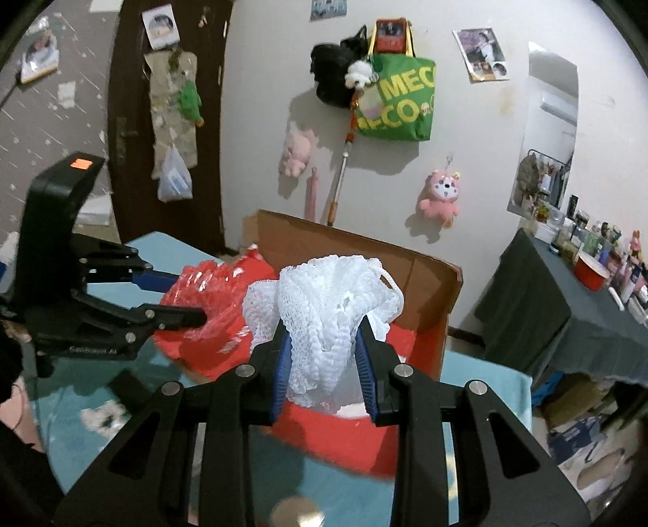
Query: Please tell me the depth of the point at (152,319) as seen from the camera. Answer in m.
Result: 0.137
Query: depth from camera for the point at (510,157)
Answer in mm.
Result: 805
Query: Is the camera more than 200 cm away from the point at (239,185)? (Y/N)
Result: N
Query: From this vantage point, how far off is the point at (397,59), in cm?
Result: 70.4
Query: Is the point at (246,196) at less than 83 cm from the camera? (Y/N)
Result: N
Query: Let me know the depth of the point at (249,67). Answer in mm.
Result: 1152
